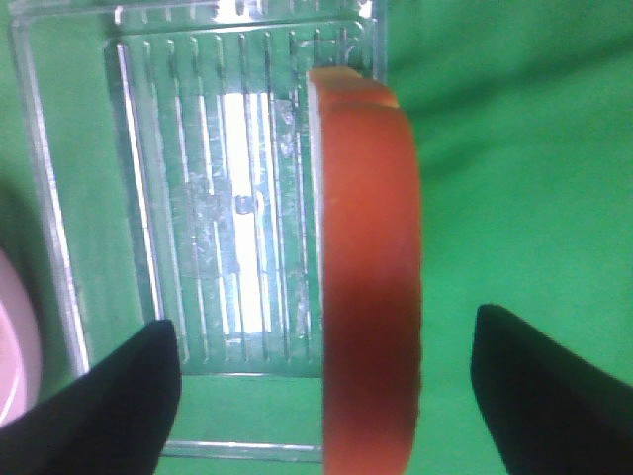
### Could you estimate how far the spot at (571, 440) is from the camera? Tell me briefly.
Depth: 0.079 metres.

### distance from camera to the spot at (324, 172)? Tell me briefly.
0.094 metres or so.

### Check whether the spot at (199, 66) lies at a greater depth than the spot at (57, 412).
yes

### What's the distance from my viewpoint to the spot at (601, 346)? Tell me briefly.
0.240 metres or so.

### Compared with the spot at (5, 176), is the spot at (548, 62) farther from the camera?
no

